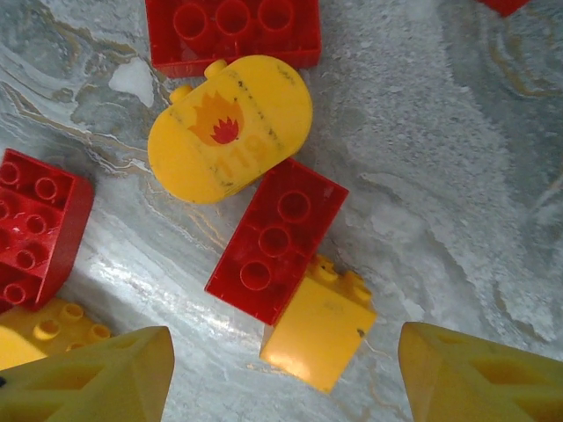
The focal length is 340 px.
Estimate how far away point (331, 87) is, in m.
0.149
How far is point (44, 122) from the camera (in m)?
0.156
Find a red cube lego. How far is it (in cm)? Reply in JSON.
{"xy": [196, 32], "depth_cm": 13.1}
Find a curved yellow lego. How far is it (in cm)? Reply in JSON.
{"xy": [225, 131], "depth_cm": 12.2}
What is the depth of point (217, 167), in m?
0.124
